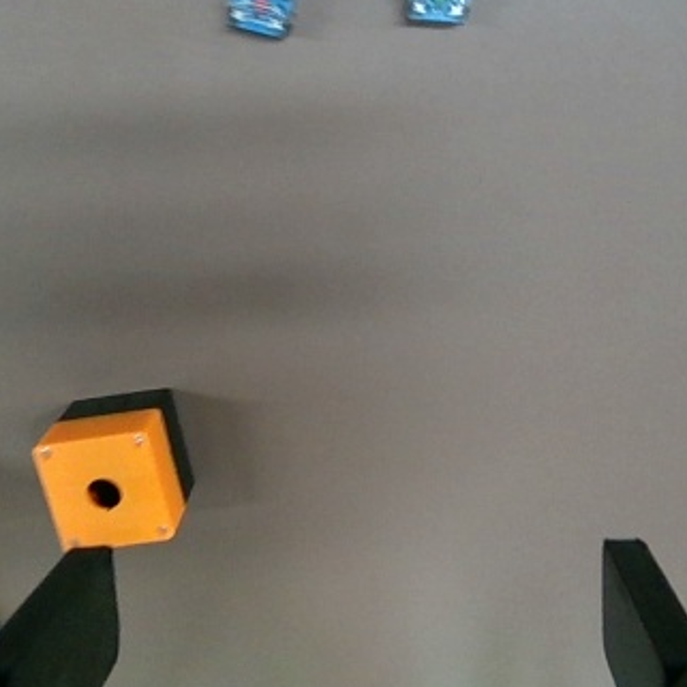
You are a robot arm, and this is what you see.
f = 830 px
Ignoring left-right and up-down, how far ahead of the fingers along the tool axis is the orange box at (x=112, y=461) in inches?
13.3 inches

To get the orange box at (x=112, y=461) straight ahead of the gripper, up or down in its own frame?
Down

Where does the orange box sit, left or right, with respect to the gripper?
Left

